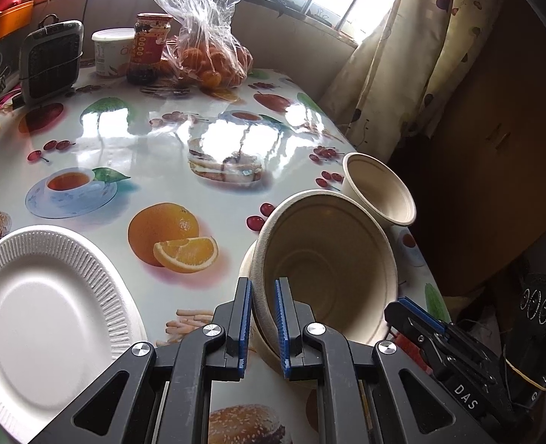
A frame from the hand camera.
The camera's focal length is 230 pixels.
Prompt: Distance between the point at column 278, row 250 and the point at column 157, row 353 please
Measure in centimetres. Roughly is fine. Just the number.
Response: 12

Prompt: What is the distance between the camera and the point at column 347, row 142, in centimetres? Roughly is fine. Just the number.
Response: 44

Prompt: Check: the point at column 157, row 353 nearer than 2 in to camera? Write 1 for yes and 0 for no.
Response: 0

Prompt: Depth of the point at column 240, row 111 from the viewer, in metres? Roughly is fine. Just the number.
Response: 0.36

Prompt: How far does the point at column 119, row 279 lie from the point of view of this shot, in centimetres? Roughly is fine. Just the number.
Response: 12

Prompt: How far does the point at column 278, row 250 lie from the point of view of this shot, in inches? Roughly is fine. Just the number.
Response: 7

